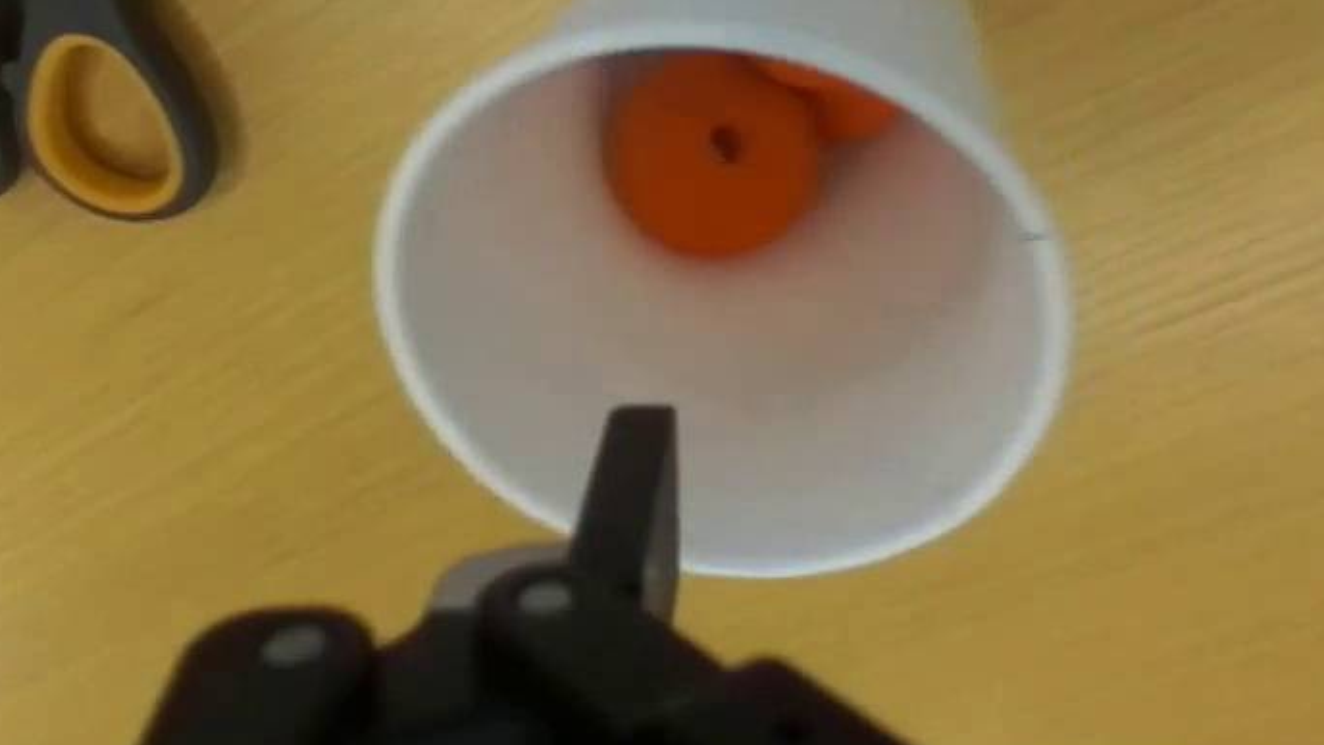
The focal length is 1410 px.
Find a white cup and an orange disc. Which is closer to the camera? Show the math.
White cup: pixel (851, 355), depth ≈ 22.5 cm
Orange disc: pixel (714, 133), depth ≈ 25.0 cm
Compare the depths: 22.5 < 25.0
Answer: white cup
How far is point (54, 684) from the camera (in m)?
0.425
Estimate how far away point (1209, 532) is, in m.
0.343
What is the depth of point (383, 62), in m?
0.287
